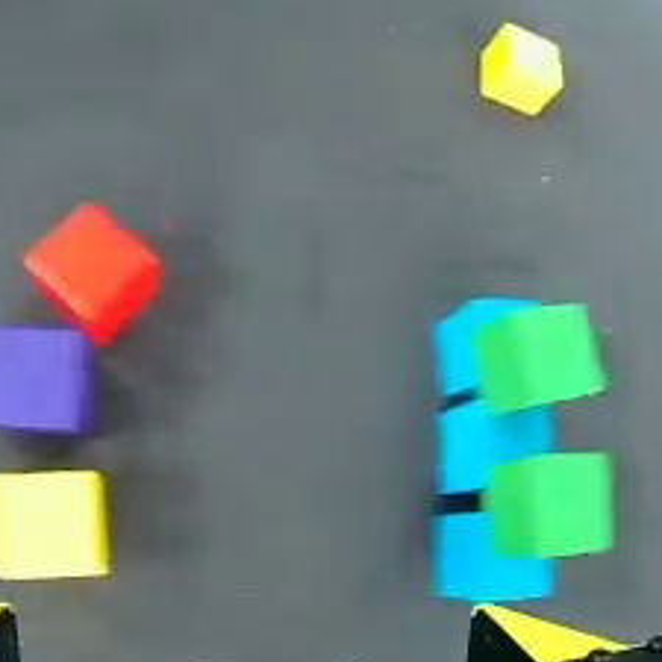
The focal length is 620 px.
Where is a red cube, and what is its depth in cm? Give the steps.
Location: (101, 272)
Edges: (59, 306), (132, 233)
Size in the image = √((132 - 59)² + (306 - 233)²) = 103 px
Real size ≈ 3.2 cm
Distance = focal length × real size / size in the image = 620 × 3.2 / 103 = 19.3 cm
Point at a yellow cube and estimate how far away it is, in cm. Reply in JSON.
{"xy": [48, 519], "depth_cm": 16.5}
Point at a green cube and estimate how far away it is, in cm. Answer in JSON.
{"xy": [551, 504], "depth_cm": 16.4}
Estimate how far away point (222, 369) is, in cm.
21.5
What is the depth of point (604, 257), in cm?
25.9
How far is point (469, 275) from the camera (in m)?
0.242
